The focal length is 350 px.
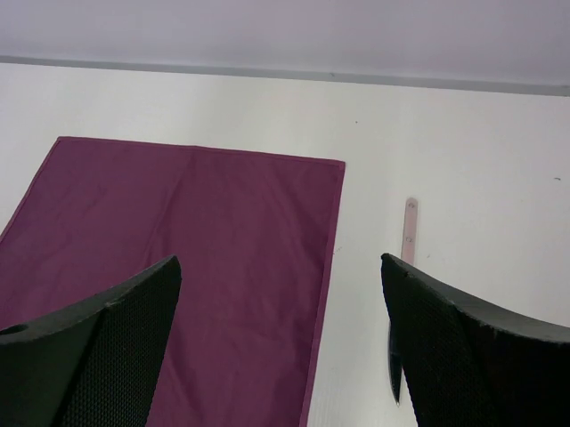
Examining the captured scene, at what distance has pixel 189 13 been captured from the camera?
1.749 feet

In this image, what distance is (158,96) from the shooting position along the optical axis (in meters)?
0.591

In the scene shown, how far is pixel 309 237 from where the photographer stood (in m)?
0.438

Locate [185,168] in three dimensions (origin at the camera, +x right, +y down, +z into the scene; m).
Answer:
(-0.143, -0.067, 0.512)

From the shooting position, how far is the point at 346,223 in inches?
17.35

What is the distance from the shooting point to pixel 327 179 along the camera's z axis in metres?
0.471

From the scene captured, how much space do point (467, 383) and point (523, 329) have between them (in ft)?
0.061

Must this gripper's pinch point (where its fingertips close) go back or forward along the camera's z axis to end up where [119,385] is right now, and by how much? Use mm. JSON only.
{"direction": "back", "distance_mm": 54}

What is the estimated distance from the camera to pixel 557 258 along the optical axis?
38.9 centimetres

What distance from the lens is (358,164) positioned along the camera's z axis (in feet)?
1.569

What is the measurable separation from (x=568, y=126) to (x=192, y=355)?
56.5 cm

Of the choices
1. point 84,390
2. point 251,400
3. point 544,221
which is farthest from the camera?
point 544,221

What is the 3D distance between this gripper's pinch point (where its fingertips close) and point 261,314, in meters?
0.273

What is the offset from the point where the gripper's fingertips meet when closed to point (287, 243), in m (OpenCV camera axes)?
(0.007, 0.016, 0.290)

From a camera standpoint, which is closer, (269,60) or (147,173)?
(147,173)

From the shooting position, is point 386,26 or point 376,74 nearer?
point 386,26

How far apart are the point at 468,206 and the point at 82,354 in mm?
450

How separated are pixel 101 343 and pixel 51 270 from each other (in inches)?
18.36

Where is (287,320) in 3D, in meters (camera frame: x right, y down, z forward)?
(0.004, 0.121, 0.397)

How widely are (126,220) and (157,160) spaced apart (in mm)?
103

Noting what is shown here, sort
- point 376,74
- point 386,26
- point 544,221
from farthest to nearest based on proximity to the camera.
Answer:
point 376,74, point 386,26, point 544,221

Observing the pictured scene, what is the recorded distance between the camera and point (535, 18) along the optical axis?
435 mm

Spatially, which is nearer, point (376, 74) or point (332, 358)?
point (332, 358)

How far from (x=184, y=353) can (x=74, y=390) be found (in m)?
0.348

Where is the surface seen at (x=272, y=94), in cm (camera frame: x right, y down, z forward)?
(-1.7, -19.2, 55.8)

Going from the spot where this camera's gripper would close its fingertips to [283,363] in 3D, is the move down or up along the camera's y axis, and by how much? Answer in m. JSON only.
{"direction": "down", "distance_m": 0.141}

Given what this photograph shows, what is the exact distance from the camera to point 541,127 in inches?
18.43
